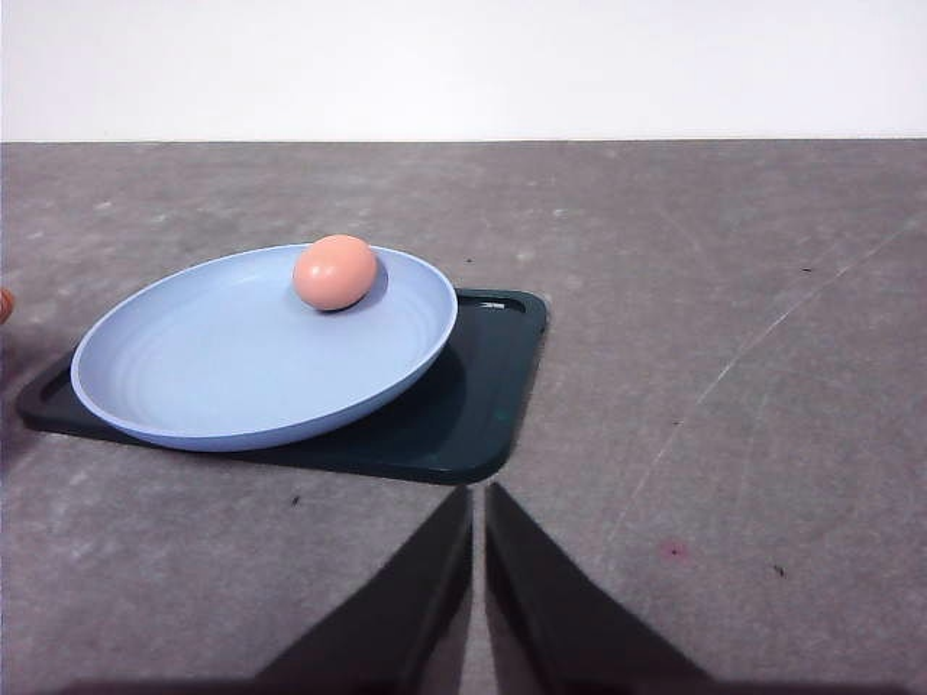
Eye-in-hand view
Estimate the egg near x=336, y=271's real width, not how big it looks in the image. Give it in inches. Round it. Approximately 2 in.
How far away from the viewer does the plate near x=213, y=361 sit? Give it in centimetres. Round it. Roughly 37 cm from the viewpoint.
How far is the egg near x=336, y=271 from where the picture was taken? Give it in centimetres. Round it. About 39 cm.
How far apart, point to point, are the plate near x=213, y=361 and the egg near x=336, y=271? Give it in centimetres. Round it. Around 9 cm, point to point.
